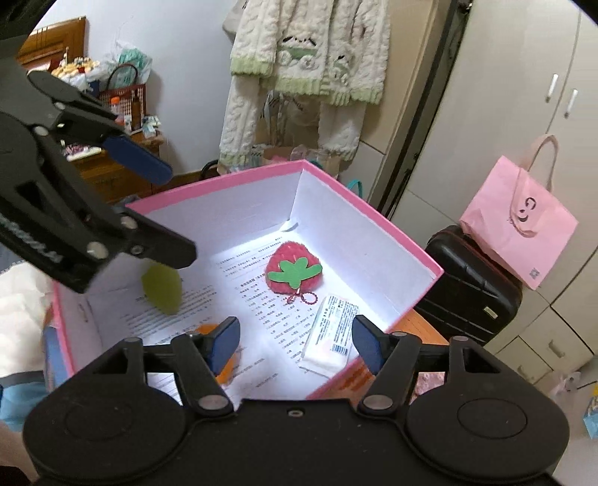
- i need the depth for the spot at (436, 204)
Answer in cm. Return JSON.
- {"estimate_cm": 88.1}
- Depth reading at the spot at (245, 242) (cm)? Return JSON.
- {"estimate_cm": 35.7}
- Between the spot at (425, 225) and the spot at (339, 327), what's the distance (cm)? Return JSON.
- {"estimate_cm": 82.8}
- What depth would a depth sensor at the camera report for the spot at (85, 311) (cm)? Return JSON.
- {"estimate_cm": 20.5}
- How much distance separates the camera from the spot at (425, 225) (cm)? Return JSON.
- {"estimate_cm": 94.9}
- Tell me by how much the spot at (219, 99) is farther from the camera than the spot at (339, 327). Answer in cm. Return JSON.
- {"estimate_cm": 99.3}
- Depth to the spot at (174, 97), please. Answer in cm. Return JSON.
- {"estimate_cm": 111.5}
